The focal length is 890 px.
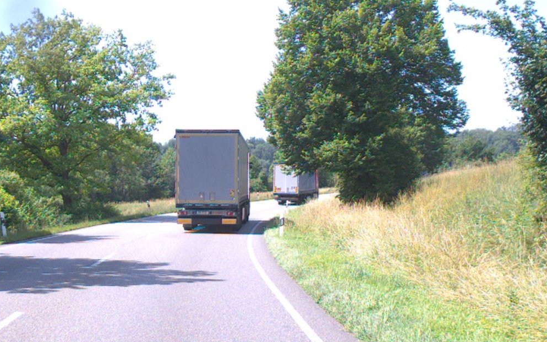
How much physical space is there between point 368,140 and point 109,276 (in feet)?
91.7

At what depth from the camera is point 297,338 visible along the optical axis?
31.8ft

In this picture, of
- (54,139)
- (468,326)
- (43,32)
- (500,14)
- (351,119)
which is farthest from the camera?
(54,139)

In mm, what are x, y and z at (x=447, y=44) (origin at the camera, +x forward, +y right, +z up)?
(44756, 8449, 5863)

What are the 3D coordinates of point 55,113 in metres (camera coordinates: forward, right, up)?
(47.55, -11.85, 2.99)

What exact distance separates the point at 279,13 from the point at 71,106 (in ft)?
42.5

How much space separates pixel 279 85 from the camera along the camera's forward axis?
46.2m

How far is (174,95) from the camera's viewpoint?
5297 cm

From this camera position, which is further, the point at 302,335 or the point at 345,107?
the point at 345,107

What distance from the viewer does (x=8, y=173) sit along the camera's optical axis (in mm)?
42291

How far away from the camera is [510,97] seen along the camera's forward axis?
54.3 ft

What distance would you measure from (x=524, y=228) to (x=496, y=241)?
2576mm

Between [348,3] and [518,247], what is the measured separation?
95.5 feet

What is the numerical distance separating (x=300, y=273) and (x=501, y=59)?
5.08 metres

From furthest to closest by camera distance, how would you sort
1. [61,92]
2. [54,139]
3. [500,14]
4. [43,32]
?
[54,139], [43,32], [61,92], [500,14]

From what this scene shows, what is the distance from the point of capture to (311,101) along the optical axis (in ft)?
146

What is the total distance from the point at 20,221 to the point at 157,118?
18.7 m

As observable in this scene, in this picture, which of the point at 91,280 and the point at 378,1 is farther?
the point at 378,1

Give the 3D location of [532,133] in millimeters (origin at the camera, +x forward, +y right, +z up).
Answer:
(16078, 4496, 617)

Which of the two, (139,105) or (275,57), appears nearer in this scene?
(275,57)

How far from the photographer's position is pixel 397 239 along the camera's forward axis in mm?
19879

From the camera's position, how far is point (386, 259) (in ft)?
63.9

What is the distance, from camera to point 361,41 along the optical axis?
4367 cm
